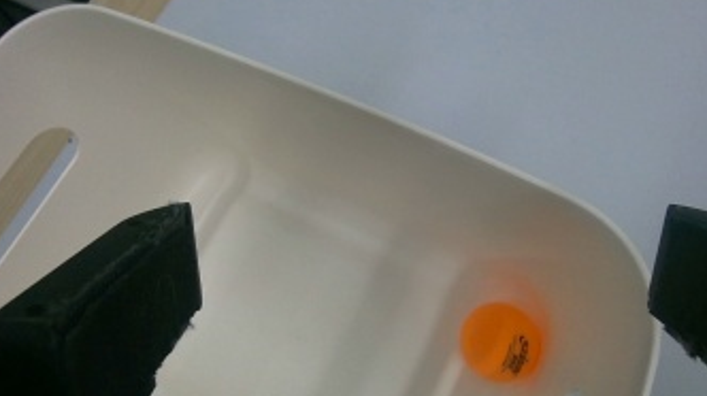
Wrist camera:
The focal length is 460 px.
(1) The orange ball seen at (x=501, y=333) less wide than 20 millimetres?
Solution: no
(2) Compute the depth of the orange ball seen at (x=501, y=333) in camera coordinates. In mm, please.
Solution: Looks like 255 millimetres.
